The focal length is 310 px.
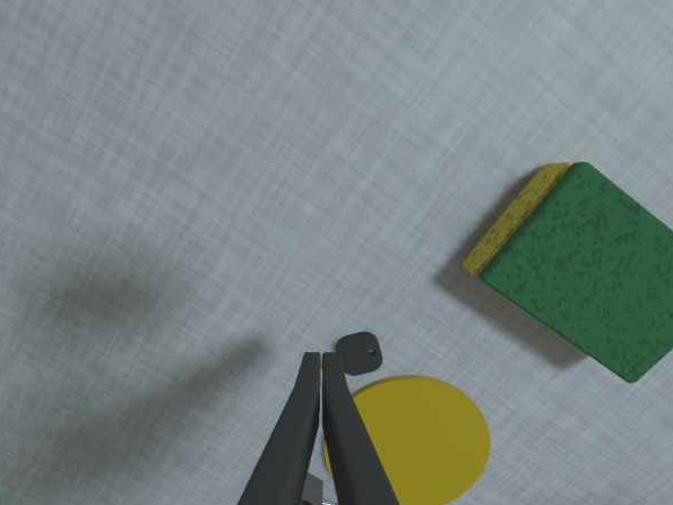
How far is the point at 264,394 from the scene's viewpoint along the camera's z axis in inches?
7.21

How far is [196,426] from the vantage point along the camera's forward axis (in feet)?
0.615

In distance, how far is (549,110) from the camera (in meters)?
0.149

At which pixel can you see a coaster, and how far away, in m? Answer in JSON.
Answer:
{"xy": [424, 438], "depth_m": 0.190}

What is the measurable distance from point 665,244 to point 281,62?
184mm

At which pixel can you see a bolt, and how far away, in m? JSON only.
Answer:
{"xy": [329, 504], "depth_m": 0.202}

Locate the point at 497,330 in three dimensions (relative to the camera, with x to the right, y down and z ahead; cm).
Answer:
(8.7, 4.3, 17.7)

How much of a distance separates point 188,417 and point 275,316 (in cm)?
8.7

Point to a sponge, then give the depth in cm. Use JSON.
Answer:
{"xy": [598, 268], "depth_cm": 14.3}

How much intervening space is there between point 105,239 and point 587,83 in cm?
24.4

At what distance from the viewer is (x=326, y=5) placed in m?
0.135

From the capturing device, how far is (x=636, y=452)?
0.201m

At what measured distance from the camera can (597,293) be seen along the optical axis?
14.6 cm

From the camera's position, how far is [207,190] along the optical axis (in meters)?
0.152

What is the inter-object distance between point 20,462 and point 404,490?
0.806ft

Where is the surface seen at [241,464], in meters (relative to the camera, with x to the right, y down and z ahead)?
(-0.061, 0.134, 0.196)

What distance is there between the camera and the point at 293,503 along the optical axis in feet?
0.231

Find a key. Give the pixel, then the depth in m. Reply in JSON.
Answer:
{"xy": [359, 353], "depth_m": 0.175}
